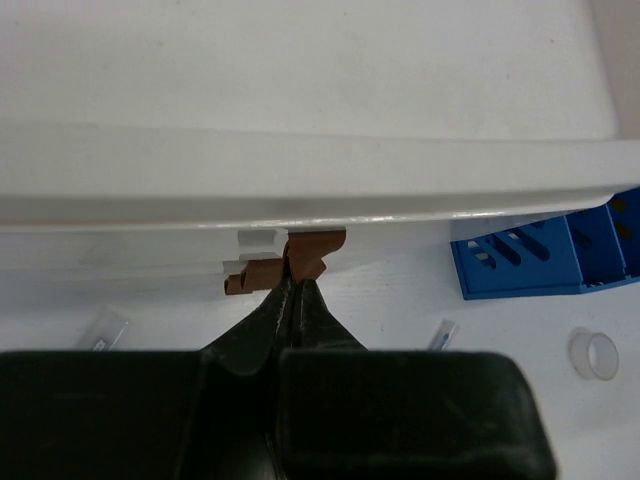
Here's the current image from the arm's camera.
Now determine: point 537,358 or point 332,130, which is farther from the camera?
point 537,358
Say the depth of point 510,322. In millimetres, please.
415
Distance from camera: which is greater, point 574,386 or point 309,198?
point 574,386
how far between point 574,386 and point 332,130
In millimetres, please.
470
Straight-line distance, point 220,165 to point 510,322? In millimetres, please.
416
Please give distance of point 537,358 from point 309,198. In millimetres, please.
430
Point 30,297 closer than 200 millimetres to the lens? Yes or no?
No
